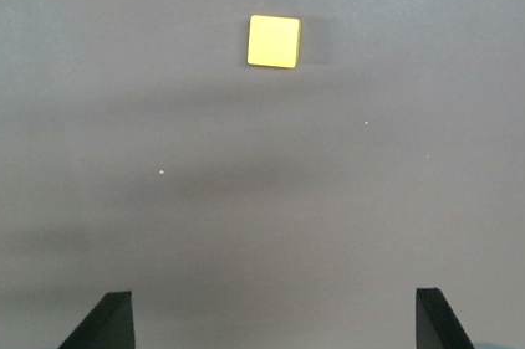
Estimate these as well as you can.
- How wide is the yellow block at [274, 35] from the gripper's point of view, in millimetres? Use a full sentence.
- Width-wise, the yellow block at [274, 35] comes in at 51 mm.
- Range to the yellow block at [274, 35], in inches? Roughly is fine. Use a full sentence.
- Along the camera's viewing axis, the yellow block at [274, 35] is 19 in out.
